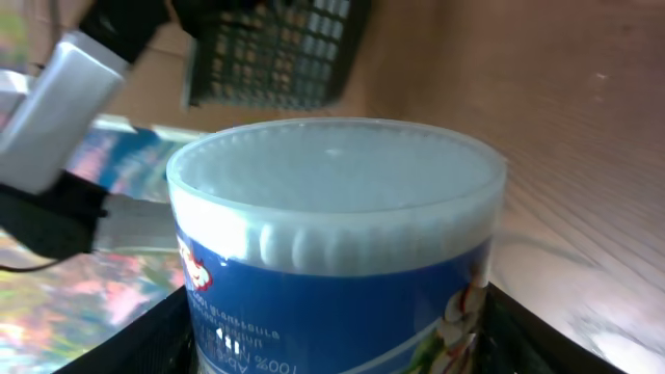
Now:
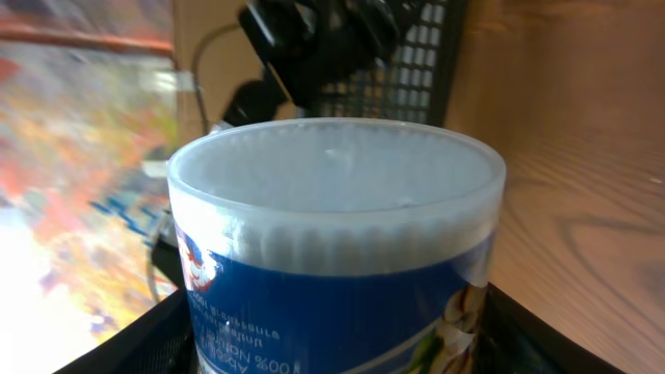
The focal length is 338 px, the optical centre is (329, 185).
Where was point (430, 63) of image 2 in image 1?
[341, 13]
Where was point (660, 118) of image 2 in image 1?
[522, 108]
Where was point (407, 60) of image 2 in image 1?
[319, 3]
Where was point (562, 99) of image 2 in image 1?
[453, 75]
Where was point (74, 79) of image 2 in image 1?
out of view
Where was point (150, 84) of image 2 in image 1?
out of view
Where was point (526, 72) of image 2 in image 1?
[428, 42]
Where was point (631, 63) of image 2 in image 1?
[511, 53]
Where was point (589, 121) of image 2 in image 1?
[471, 100]
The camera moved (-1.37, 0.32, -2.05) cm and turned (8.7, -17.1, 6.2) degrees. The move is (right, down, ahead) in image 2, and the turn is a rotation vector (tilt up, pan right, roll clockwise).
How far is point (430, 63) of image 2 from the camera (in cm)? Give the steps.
In image 1: (341, 13)
Lens distortion: small
Corrected for the turn = (341, 13) rotated by (-8.7, 17.1, -6.2) degrees = (426, 62)
Parallax in x = 426 − 430 = -4 px, too small to triangulate
Depth by eye ≈ 59.9 cm
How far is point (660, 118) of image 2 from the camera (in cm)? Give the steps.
In image 1: (522, 108)
Lens distortion: small
Corrected for the turn = (522, 108) rotated by (-8.7, 17.1, -6.2) degrees = (669, 117)
Parallax in x = 669 − 660 = 9 px, too small to triangulate
Depth by eye ≈ 27.9 cm
